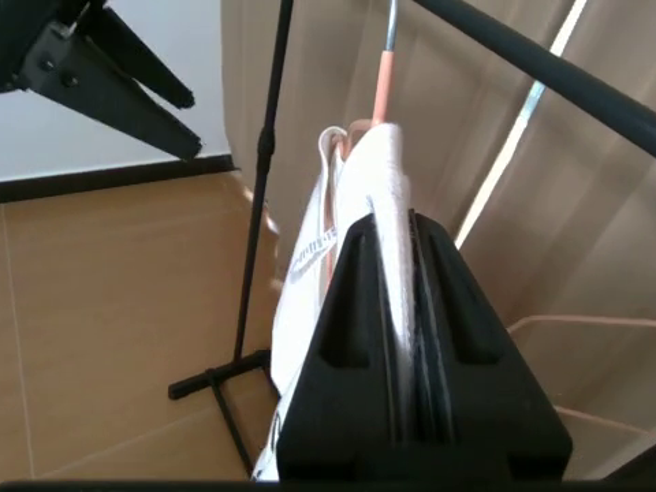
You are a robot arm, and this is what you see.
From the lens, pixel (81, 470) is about 112.7 cm away.
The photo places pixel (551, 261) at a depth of 67.2 cm.
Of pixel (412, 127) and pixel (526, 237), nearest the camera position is pixel (526, 237).
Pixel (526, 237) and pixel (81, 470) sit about 117.6 cm from each other.
